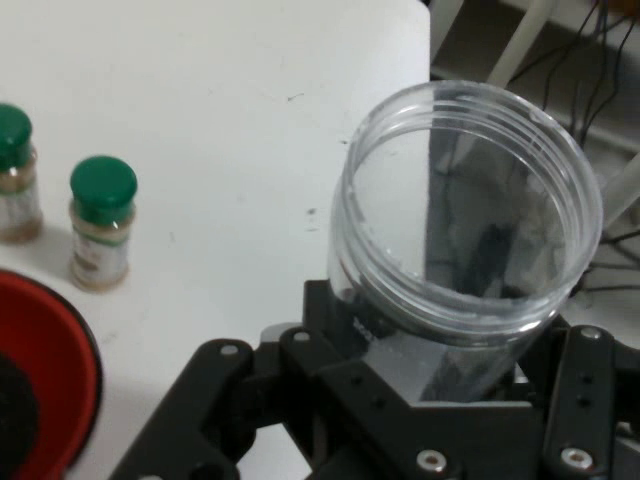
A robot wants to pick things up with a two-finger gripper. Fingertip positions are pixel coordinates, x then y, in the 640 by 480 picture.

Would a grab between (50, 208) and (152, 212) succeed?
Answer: Yes

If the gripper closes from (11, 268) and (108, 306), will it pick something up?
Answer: No

